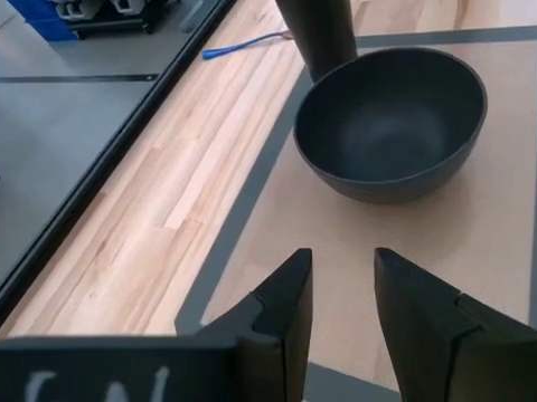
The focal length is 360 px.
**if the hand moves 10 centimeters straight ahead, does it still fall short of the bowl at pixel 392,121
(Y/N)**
Y

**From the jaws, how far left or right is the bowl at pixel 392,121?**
That's 6.5 centimeters right.

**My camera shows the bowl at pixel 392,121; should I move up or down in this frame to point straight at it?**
Shift up, then it points at the bowl at pixel 392,121.

